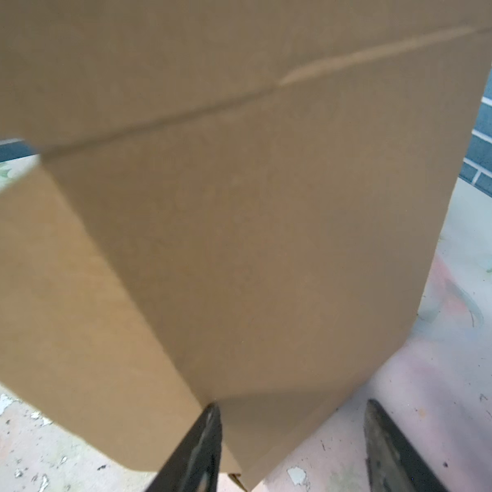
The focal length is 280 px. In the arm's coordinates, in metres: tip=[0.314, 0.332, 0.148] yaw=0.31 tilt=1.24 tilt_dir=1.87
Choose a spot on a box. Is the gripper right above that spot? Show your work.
Box: pixel (203, 260)
Going straight down, the gripper lands at: (280, 481)
Offset right in the picture: about -0.021 m
Offset up in the picture: about 0.018 m
Picture right, in the arm's axes = (cos(yaw), sin(yaw)) = (cos(0.31), sin(0.31)) = (0.952, 0.305)
Picture up, in the arm's axes = (-sin(yaw), cos(yaw)) = (-0.305, 0.952)
Move = offset right * picture right + offset up * picture up = -0.021 * (0.952, 0.305) + 0.018 * (-0.305, 0.952) = (-0.025, 0.011) m
New position = tip + move = (0.314, 0.332) + (-0.025, 0.011) = (0.289, 0.343) m
Distance to move = sqrt((-0.025)^2 + 0.011^2) = 0.027 m
Lined up (within 0.02 m)? 0.027 >= 0.02, so no
